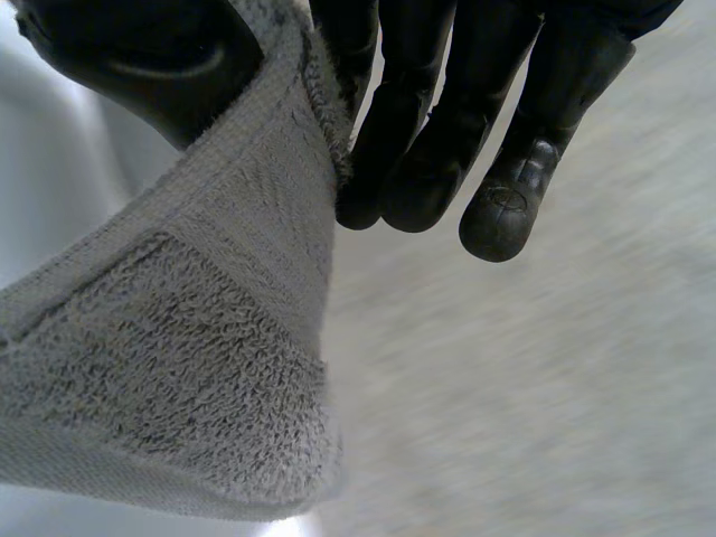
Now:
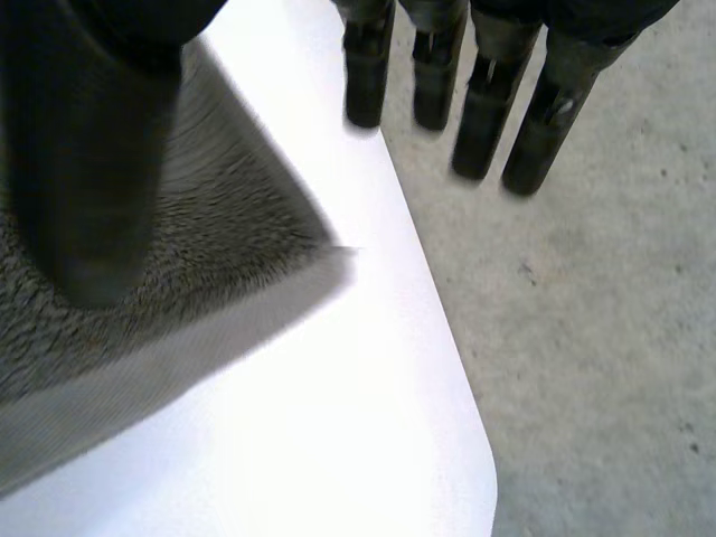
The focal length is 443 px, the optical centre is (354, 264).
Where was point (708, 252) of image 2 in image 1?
[528, 502]
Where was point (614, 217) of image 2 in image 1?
[450, 477]
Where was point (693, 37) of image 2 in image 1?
[467, 331]
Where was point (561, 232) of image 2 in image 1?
[411, 494]
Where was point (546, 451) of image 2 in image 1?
out of view
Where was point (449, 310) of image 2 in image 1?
out of view
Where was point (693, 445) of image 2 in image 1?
out of view
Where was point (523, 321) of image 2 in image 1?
out of view
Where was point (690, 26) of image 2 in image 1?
[464, 323]
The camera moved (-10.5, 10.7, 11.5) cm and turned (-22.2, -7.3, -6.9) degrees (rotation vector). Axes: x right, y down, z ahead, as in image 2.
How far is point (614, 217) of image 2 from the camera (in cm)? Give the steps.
Same point in image 1: (450, 477)
Lens distortion: small
Without the rotation = (450, 477) rotated by (22.2, 7.3, 6.9) degrees = (483, 307)
Shift in x = 483 - 614 = -131 px
Pixels from centre = 483 - 354 = 129 px
Depth = (focal length * move right - pixels from centre * move ahead) / shift = (443 * (-10.5) - 129 * 11.5) / (-131) = (-4651.5 - 1483.5) / (-131) = -6135 / (-131) = 46.8 cm
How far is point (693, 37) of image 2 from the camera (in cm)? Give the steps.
Same point in image 1: (467, 331)
Lens distortion: small
Without the rotation = (467, 331) rotated by (22.2, 7.3, 6.9) degrees = (533, 174)
Shift in x = 533 - 693 = -160 px
Pixels from centre = 533 - 354 = 179 px
Depth = (focal length * move right - pixels from centre * move ahead) / shift = (443 * (-10.5) - 179 * 11.5) / (-160) = (-4651.5 - 2058.5) / (-160) = -6710 / (-160) = 41.9 cm
